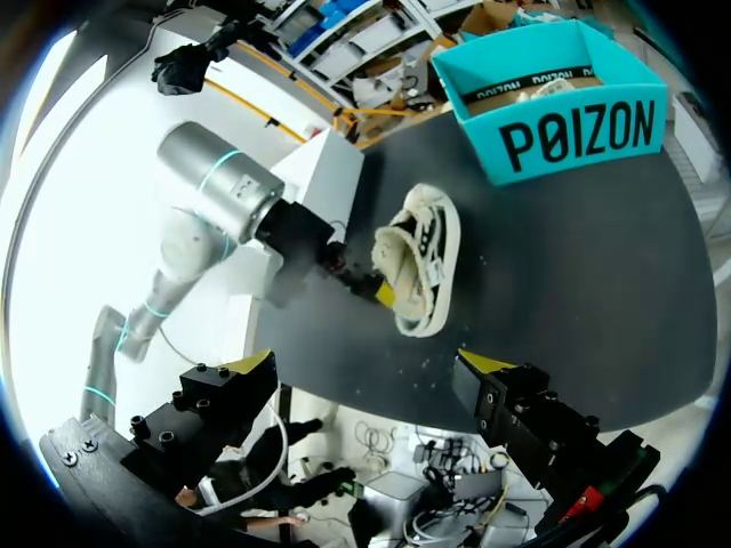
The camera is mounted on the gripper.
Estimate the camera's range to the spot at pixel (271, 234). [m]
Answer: 0.255 m
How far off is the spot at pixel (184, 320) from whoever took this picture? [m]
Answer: 1.222 m
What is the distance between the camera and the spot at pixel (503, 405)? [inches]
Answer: 2.4 in
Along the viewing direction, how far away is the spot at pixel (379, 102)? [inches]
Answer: 82.1 in
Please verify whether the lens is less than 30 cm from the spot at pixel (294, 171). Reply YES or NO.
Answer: NO
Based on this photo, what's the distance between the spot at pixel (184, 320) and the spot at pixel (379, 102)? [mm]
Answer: 2618 mm
